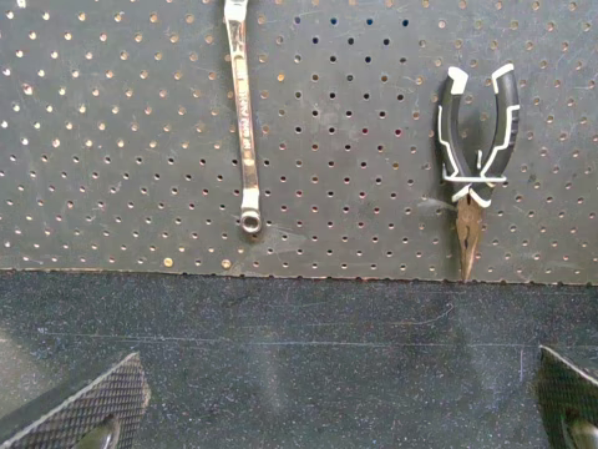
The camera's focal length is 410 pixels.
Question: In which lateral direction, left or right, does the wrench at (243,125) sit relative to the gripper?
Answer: left

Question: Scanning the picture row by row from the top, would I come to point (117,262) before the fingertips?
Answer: yes

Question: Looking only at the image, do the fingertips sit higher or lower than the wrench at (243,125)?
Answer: lower

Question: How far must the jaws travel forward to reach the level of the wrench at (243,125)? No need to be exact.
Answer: 24 centimeters

